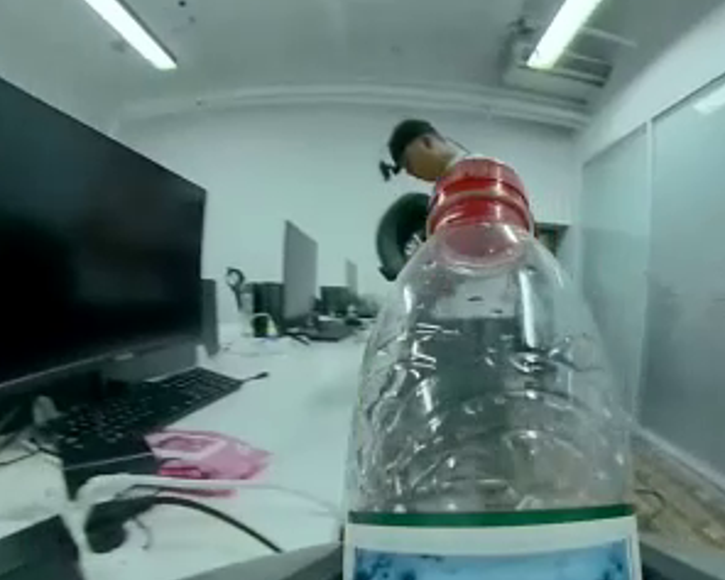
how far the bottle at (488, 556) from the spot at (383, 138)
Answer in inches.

147.1 in.

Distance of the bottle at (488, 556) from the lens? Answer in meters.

0.044 m.

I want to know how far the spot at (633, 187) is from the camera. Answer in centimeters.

231.5 cm.

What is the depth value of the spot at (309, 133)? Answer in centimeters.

352.1 cm.

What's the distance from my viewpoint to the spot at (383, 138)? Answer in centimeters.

348.2 cm.

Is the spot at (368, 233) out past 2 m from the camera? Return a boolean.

True

